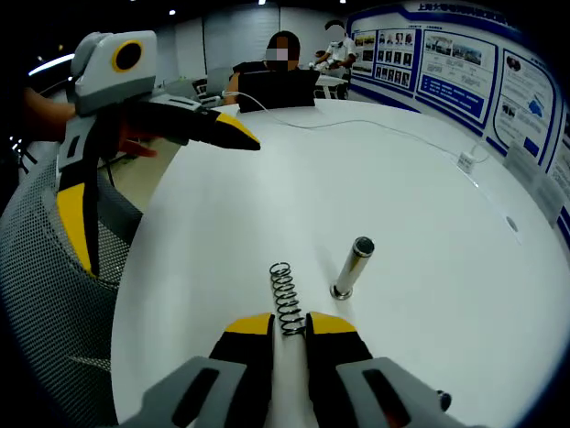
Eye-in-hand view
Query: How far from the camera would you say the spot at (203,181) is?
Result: 241 millimetres.
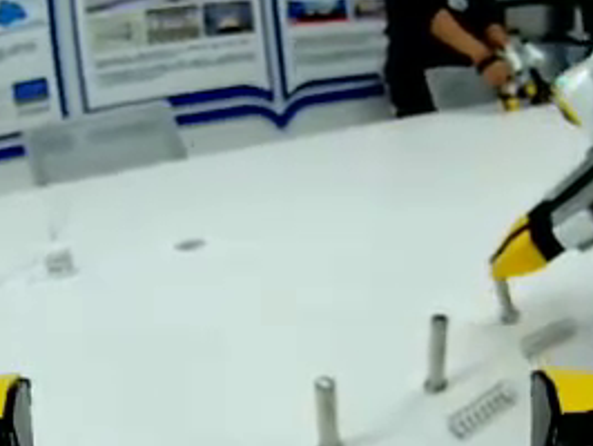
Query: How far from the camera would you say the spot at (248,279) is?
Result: 507 millimetres.
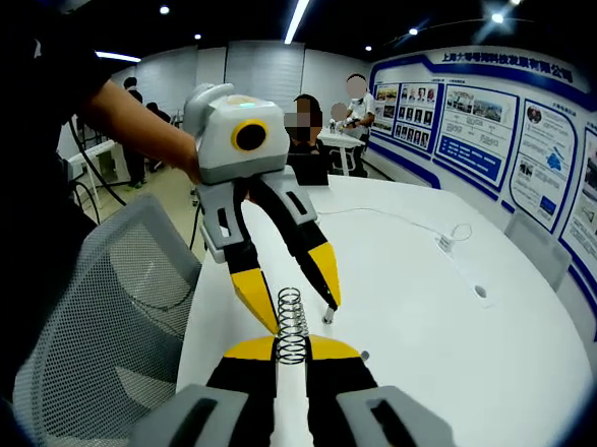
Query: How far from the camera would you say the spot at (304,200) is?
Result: 180 millimetres.
